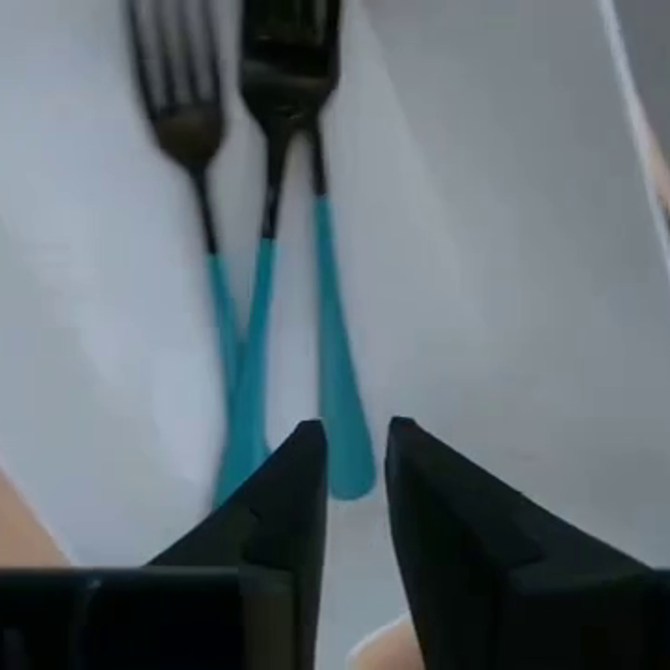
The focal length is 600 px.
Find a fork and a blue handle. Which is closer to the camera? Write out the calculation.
Fork: pixel (285, 92), depth ≈ 16.1 cm
Blue handle: pixel (348, 436), depth ≈ 19.3 cm
Compare the depths: 16.1 < 19.3
Answer: fork
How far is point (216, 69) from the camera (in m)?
0.160
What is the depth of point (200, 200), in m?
0.168
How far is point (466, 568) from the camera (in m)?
0.069
